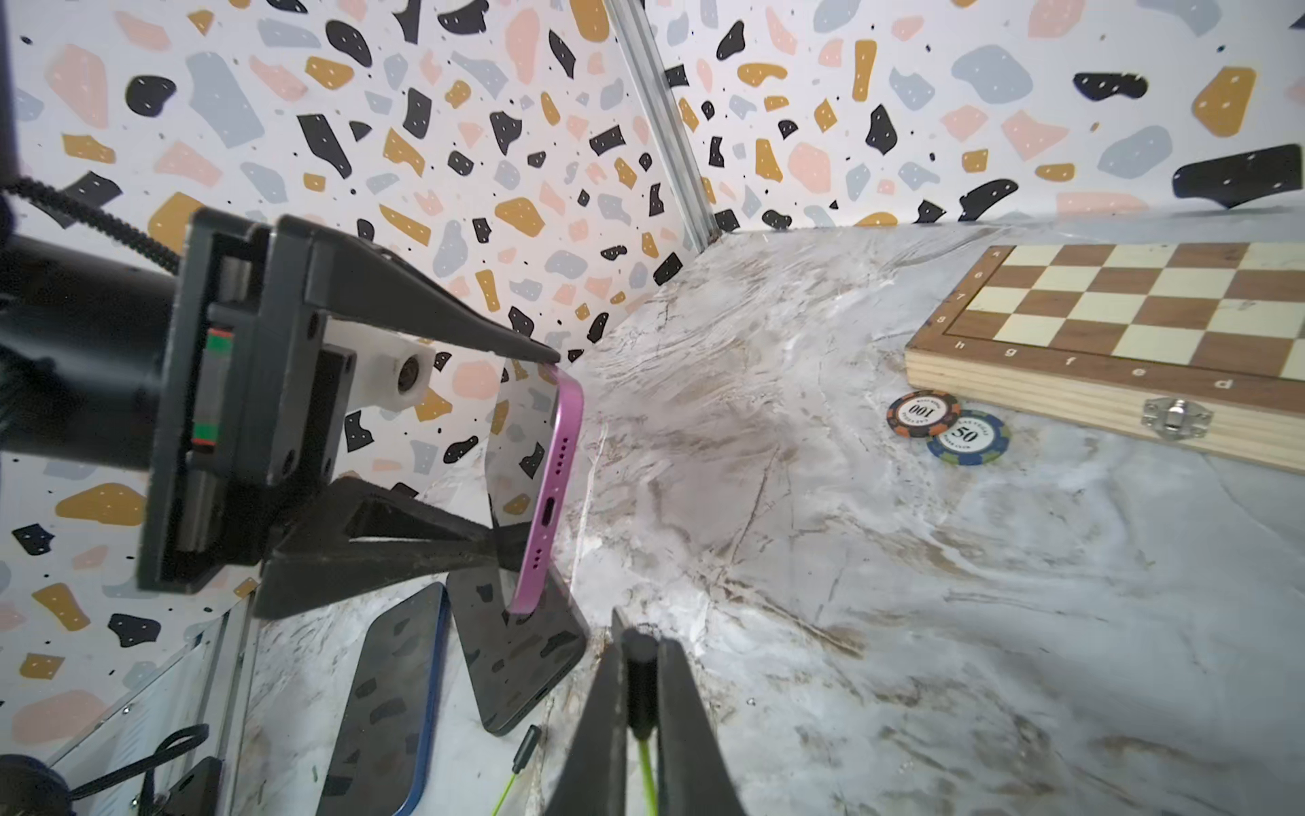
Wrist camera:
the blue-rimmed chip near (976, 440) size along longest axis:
0.039 m
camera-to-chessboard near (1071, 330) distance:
0.249 m
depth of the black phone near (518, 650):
0.287 m
